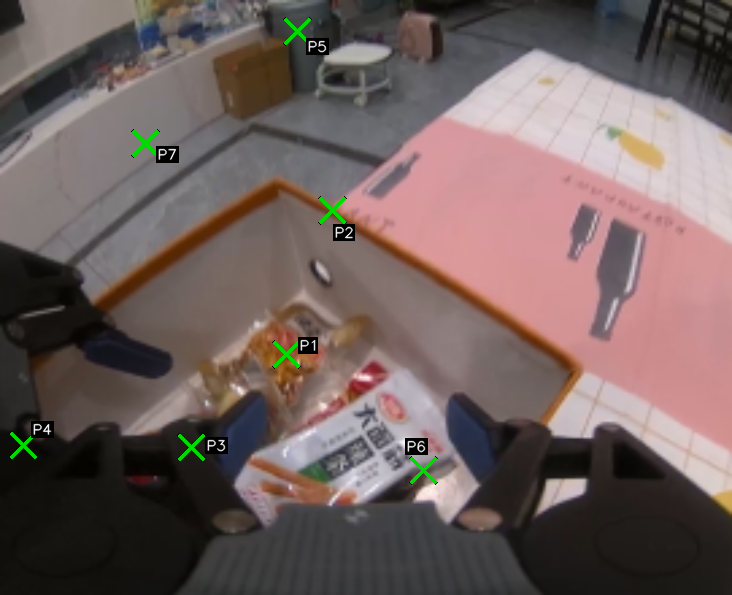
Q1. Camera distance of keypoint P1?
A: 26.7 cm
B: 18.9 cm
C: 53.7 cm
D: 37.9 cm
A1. A

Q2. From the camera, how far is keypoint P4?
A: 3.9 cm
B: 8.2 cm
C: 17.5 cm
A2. B

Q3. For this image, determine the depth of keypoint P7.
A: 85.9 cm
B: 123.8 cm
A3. B

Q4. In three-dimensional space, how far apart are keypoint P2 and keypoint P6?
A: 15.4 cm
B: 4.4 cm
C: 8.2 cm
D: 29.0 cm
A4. A

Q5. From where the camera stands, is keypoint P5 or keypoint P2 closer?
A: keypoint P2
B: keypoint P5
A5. A

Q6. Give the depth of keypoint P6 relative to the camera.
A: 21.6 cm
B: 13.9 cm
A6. A

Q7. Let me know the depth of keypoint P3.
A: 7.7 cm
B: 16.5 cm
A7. A

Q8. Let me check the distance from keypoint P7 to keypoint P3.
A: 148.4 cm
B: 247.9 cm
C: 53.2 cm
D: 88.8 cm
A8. A

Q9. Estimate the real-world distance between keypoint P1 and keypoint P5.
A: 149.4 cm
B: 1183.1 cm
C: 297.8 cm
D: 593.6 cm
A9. A

